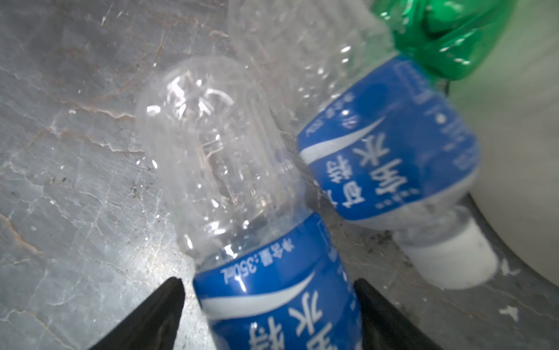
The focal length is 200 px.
> Looking at a transparency of this image from the side where it reads correctly, is the blue-labelled bottle @ (387, 145) to the left or right?
right
> Turning the picture 90 degrees anticlockwise into portrait, which half would hold the green bottle @ (447, 33), the bottom or top?
top
